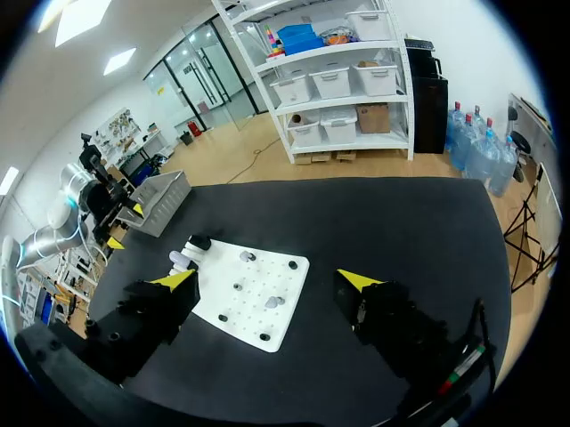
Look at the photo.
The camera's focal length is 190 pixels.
the surface at (184, 79) depth (from camera) (m): 3.2
closer to camera (the surface at (326, 297) vs the surface at (240, 70)): surface at (326, 297)
the surface at (209, 99) range from camera (m): 3.6
closer one (the surface at (231, 170), the surface at (372, 213)): surface at (372, 213)
the surface at (240, 70) to the surface at (230, 207) straight line (m): 3.5
viewer distance to the surface at (230, 207) (m): 0.5
